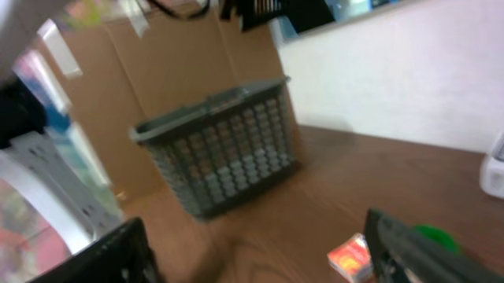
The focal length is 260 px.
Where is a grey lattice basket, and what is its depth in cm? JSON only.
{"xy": [217, 144], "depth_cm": 61.3}
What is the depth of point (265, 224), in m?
0.582
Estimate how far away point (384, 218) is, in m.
0.084
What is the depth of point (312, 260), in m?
0.450
